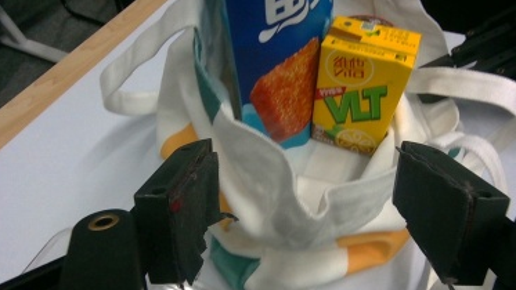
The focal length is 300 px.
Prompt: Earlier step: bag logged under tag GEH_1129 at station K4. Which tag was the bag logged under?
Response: GEH_1129

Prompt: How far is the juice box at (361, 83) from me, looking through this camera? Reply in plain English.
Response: The estimated depth of the juice box at (361, 83) from the camera is 0.219m.

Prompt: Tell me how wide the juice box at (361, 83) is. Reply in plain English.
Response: The width across the juice box at (361, 83) works out to 0.061m.

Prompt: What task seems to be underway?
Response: Packing or unpacking a cloth bag

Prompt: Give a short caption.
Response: Snack and drink in a fabric bag

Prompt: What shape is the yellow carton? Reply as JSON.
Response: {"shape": "rectangular box"}

